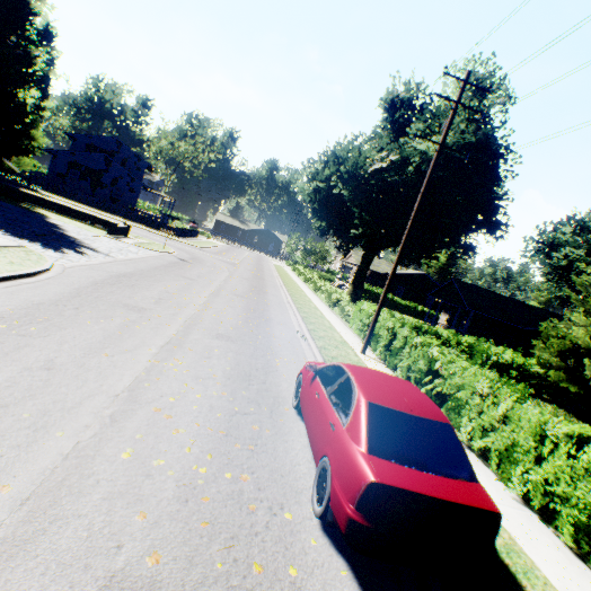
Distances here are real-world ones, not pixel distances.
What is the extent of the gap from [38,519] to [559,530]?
782 centimetres

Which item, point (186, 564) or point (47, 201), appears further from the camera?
point (47, 201)

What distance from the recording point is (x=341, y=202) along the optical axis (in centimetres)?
3780

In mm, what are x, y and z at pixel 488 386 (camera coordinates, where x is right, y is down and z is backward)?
(4698, 2178, -9048)

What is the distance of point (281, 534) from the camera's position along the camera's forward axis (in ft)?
14.2

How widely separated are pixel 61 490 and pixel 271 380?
17.7ft

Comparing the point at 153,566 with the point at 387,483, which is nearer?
the point at 153,566

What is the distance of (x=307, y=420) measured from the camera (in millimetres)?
6446

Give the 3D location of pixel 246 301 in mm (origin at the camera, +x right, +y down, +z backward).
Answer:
(-2429, 260, -17787)

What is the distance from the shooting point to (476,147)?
30831mm

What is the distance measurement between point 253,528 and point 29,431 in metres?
2.90

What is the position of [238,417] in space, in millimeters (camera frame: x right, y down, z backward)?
(-1018, 2156, -6532)

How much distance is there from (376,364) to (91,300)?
9960mm

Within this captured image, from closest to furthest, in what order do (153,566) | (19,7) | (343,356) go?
(153,566), (343,356), (19,7)

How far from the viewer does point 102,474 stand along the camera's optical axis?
4165 millimetres

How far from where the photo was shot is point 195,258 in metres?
27.7

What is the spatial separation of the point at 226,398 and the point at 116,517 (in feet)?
11.1

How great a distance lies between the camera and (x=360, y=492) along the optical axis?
404 centimetres

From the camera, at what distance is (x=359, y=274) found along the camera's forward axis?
40.7 meters

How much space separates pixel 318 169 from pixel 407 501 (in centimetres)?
3878

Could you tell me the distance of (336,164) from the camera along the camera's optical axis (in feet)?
99.6

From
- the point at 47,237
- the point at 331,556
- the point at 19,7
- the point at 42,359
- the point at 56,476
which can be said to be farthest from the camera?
the point at 19,7

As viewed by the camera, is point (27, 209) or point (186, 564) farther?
point (27, 209)
